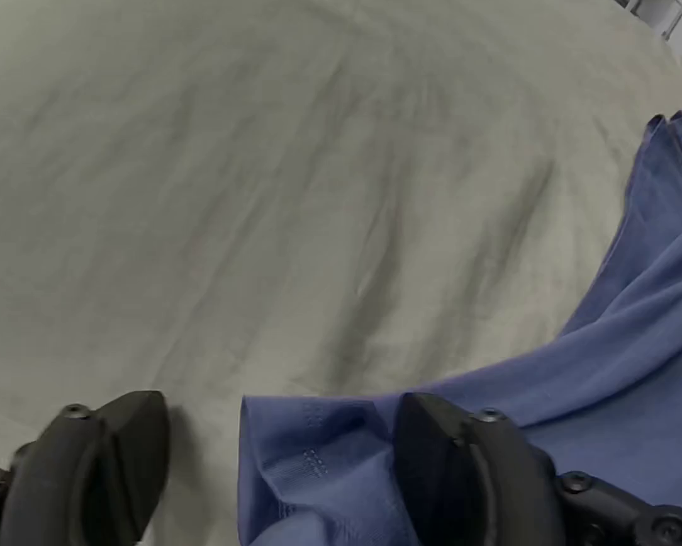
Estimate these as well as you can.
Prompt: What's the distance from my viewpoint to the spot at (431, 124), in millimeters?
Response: Approx. 167mm.

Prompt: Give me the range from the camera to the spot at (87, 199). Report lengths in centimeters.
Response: Approx. 11.8cm.

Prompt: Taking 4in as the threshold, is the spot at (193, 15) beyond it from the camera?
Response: Yes.

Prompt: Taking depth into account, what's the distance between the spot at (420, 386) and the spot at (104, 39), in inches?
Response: Approx. 10.0in.

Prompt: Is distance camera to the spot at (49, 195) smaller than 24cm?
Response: Yes.

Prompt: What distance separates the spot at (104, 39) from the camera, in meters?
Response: Approx. 0.157m.

